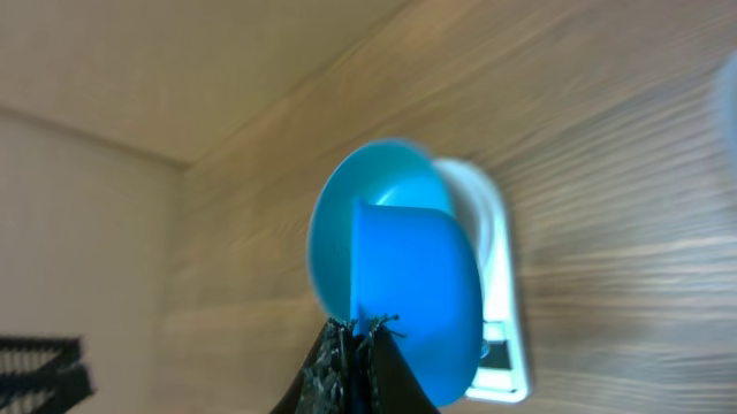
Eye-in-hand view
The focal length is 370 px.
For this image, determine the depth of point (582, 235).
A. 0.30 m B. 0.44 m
A
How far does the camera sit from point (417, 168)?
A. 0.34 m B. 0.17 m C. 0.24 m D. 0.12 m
A
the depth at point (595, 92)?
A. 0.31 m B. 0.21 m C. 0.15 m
A
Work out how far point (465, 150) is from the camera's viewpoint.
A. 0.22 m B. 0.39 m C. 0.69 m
B
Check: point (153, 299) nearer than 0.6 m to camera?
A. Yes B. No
B
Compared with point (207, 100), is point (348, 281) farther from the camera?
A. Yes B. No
B
